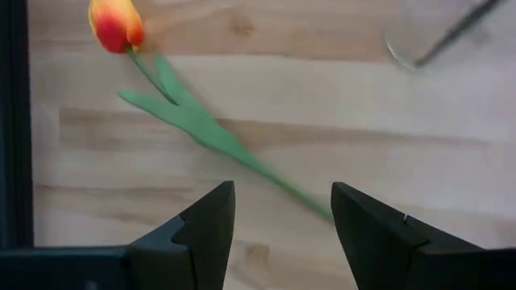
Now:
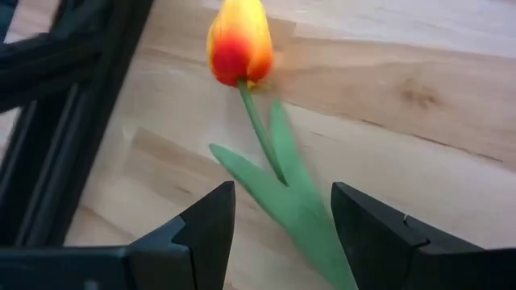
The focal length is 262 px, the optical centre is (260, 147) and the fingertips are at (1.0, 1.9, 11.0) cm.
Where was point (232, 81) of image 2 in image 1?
[121, 49]
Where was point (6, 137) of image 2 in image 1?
out of view
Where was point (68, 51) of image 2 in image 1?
out of view
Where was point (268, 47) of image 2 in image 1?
[136, 17]
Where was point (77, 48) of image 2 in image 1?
out of view
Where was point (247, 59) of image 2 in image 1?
[124, 30]
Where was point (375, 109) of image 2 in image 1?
[221, 43]
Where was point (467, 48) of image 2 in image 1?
out of view
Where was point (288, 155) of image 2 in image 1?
[174, 87]
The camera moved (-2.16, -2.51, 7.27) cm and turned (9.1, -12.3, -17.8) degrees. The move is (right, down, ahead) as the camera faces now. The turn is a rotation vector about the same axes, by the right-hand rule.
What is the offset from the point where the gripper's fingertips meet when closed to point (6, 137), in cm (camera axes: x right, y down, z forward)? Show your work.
Match in image 1: out of view, so can't triangulate
Estimated depth ≈ 22.4 cm
Right of the camera ≈ -22.0 cm
Down from the camera ≈ -0.9 cm
From the fingertips = (right, down, depth) - fingertips = (-22.0, -0.9, 22.4) - (1.0, 1.9, 11.0) = (-23.0, -2.8, 11.4) cm
Would closing now pinch that exact spot? no
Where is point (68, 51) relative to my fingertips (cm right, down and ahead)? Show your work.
Match in image 1: out of view, so can't triangulate
Estimated depth ≈ 18.0 cm
Right of the camera ≈ -13.4 cm
Down from the camera ≈ -6.7 cm
From the fingertips = (right, down, depth) - fingertips = (-13.4, -6.7, 18.0) - (1.0, 1.9, 11.0) = (-14.4, -8.6, 7.0) cm
Would closing now pinch that exact spot? no
